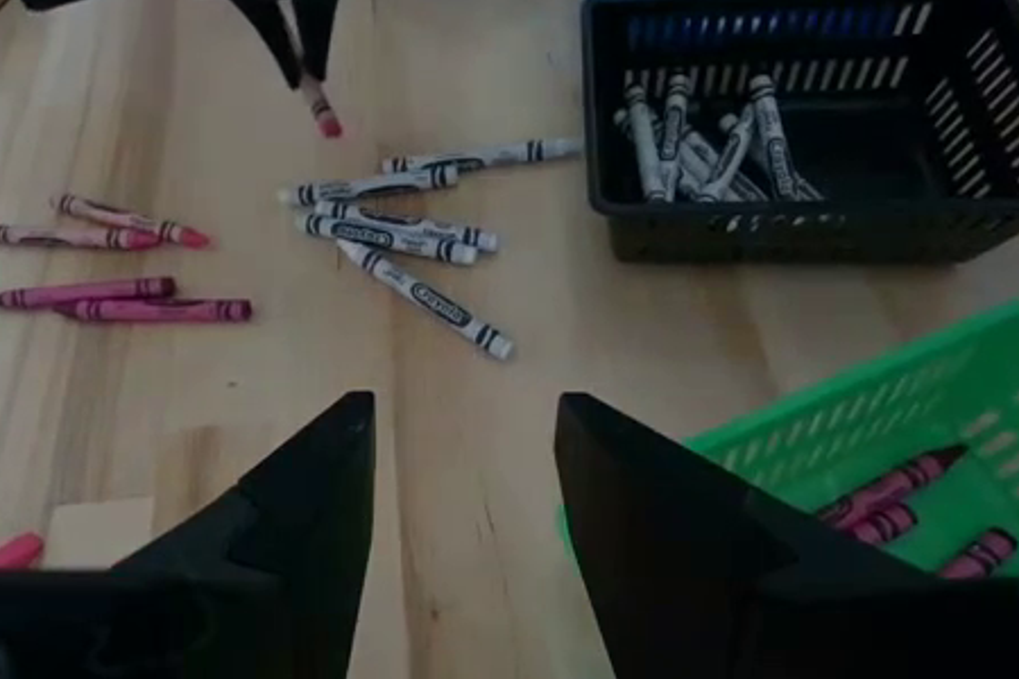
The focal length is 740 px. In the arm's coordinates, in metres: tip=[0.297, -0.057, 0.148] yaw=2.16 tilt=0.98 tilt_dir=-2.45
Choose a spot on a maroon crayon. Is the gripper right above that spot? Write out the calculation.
Maroon crayon: at (915, 474)
Going straight down, the gripper lands at: (507, 638)
Gap right in the image ≈ 0.132 m
Gap up in the image ≈ 0.043 m
Image right, in the arm's axes = (cos(yaw), sin(yaw)) = (cos(2.16), sin(2.16)) = (-0.556, 0.831)
Image up, in the arm's axes = (-sin(yaw), cos(yaw)) = (-0.831, -0.556)
Move = gap right × image right + gap up × image up = 0.132 × (-0.556, 0.831) + 0.043 × (-0.831, -0.556) = (-0.109, 0.086) m
Goal = tip + move = (0.297, -0.057) + (-0.109, 0.086) = (0.188, 0.029) m
Length of the move = √((-0.109)² + 0.086²) = 0.139 m
Lined up (within 0.02 m)? 0.139 ≥ 0.02, so no
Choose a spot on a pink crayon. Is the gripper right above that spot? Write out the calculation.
Pink crayon: at (157, 286)
Going straight down, the gripper lands at: (507, 638)
Gap right in the image ≈ -0.139 m
Gap up in the image ≈ 0.142 m
Image right, in the arm's axes = (cos(yaw), sin(yaw)) = (cos(2.16), sin(2.16)) = (-0.556, 0.831)
Image up, in the arm's axes = (-sin(yaw), cos(yaw)) = (-0.831, -0.556)
Move = gap right × image right + gap up × image up = -0.139 × (-0.556, 0.831) + 0.142 × (-0.831, -0.556) = (-0.041, -0.194) m
Goal = tip + move = (0.297, -0.057) + (-0.041, -0.194) = (0.256, -0.251) m
Length of the move = √((-0.041)² + (-0.194)²) = 0.198 m
Lined up (within 0.02 m)? 0.198 ≥ 0.02, so no
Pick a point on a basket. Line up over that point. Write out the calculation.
Basket: at (936, 139)
Going straight down, the gripper lands at: (507, 638)
Gap right in the image ≈ 0.187 m
Gap up in the image ≈ 0.177 m
Image right, in the arm's axes = (cos(yaw), sin(yaw)) = (cos(2.16), sin(2.16)) = (-0.556, 0.831)
Image up, in the arm's axes = (-sin(yaw), cos(yaw)) = (-0.831, -0.556)
Move = gap right × image right + gap up × image up = 0.187 × (-0.556, 0.831) + 0.177 × (-0.831, -0.556) = (-0.251, 0.057) m
Goal = tip + move = (0.297, -0.057) + (-0.251, 0.057) = (0.046, 0.000) m
Length of the move = √((-0.251)² + 0.057²) = 0.257 m
Lined up to begin with (within 0.02 m)? 0.257 ≥ 0.02, so no
